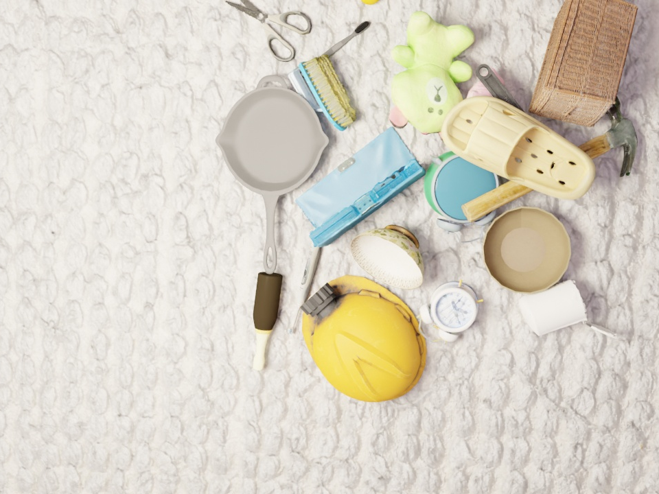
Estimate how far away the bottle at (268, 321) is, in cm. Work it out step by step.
Edges: (270, 273), (258, 370)
Physical size across the line of sight ≈ 18.2 cm
Size in the image = √((270 - 258)² + (370 - 273)²) = 98 px
Focal length ≈ 630 px
Distance from the camera = focal length · physical size / size in the image = 630 · 18.2 / 98 = 117.0 cm
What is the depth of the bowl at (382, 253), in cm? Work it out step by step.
Edges: (352, 256), (421, 256)
Physical size across the line of sight ≈ 12.2 cm
Size in the image = 421 - 352 = 69 px
Distance from the camera = focal length · physical size / size in the image = 630 · 12.2 / 69 = 111.4 cm
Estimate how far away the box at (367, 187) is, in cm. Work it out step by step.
Edges: (310, 238), (417, 159)
Physical size across the line of sight ≈ 23.4 cm
Size in the image = √((417 - 310)² + (238 - 159)²) = 133 px
Distance from the camera = focal length · physical size / size in the image = 630 · 23.4 / 133 = 110.8 cm
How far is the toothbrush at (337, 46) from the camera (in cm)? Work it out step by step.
Edges: (313, 61), (369, 21)
Physical size across the line of sight ≈ 12.3 cm
Size in the image = √((369 - 313)² + (61 - 21)²) = 69 px
Distance from the camera = focal length · physical size / size in the image = 630 · 12.3 / 69 = 112.3 cm
